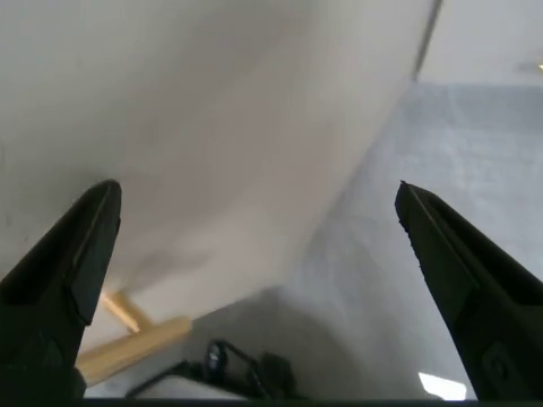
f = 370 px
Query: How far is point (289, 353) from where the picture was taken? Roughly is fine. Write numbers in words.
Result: seventy centimetres
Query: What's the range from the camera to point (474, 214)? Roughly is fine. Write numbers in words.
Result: sixty-six centimetres
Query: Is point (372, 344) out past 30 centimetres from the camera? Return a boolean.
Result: true
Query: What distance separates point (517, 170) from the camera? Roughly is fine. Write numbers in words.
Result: sixty-five centimetres
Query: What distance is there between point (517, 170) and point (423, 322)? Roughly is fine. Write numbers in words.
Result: thirty centimetres
